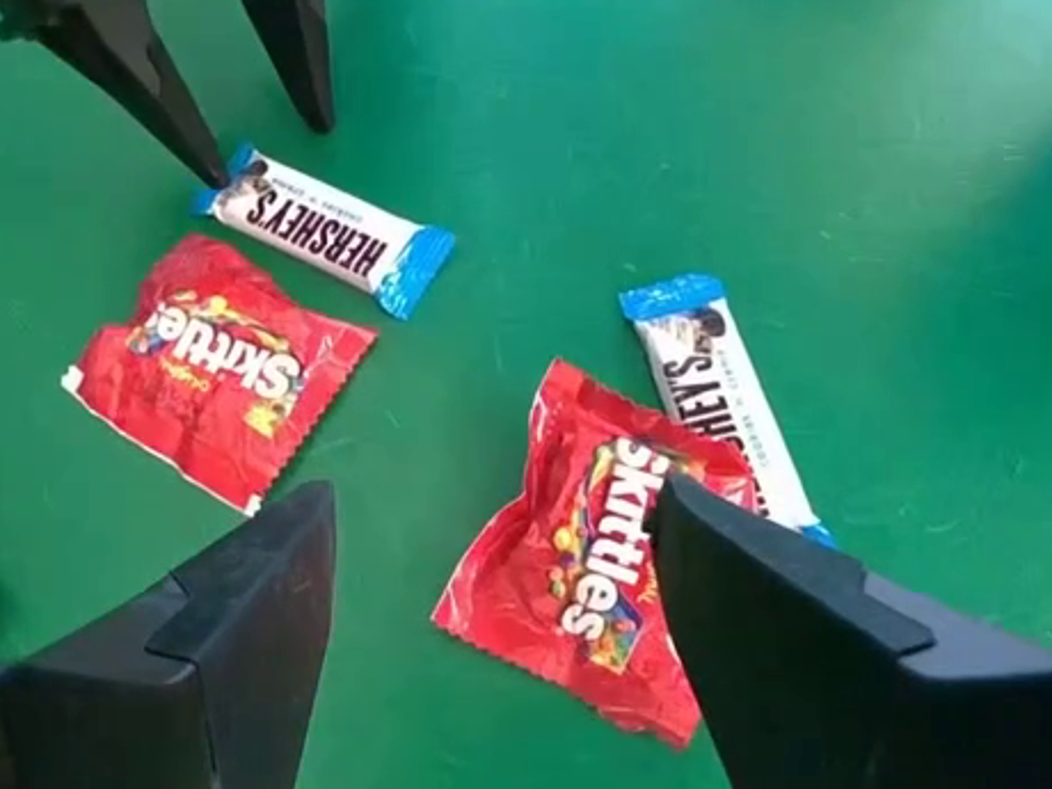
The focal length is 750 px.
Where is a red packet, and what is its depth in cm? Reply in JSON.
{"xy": [547, 600], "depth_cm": 19.5}
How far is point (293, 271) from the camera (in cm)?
25.6
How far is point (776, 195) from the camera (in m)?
0.252
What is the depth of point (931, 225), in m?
0.243
